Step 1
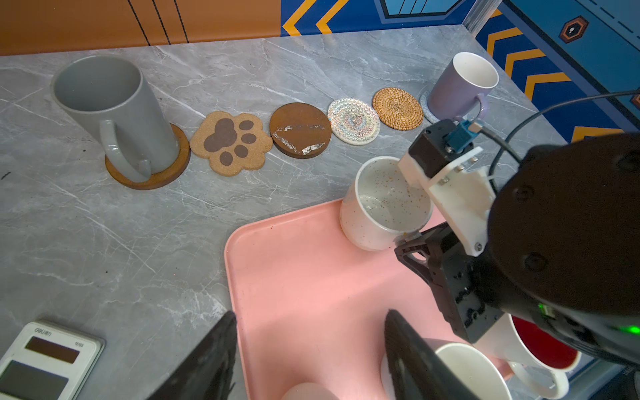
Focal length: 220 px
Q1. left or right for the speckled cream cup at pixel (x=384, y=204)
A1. Right

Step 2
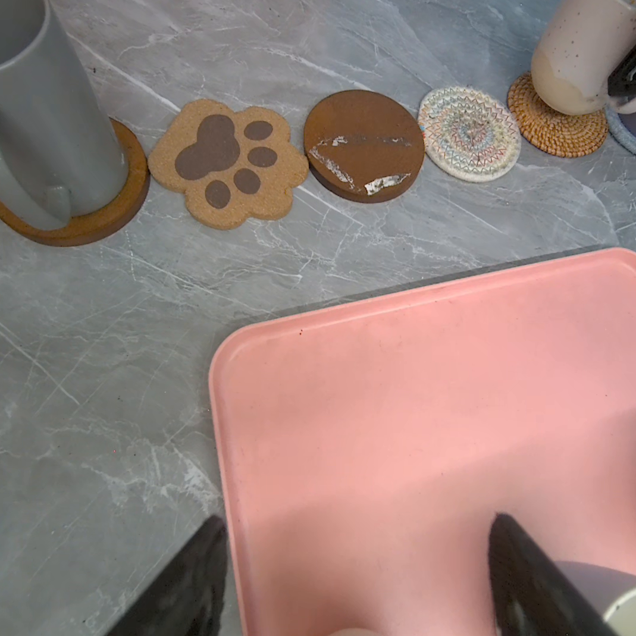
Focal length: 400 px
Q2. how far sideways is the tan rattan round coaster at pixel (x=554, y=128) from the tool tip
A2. Right: 202 millimeters

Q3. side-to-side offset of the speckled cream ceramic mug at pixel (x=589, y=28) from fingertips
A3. Right: 185 millimeters

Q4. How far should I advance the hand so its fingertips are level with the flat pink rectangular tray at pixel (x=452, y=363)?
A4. ~196 millimeters

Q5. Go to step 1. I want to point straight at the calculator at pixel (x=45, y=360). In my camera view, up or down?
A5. Down

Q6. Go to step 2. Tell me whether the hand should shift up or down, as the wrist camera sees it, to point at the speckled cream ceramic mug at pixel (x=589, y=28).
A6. Up

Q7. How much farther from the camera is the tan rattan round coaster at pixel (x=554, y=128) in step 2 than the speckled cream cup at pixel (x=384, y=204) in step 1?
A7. 72 millimeters

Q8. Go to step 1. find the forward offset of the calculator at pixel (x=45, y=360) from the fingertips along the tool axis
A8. ~72 millimeters

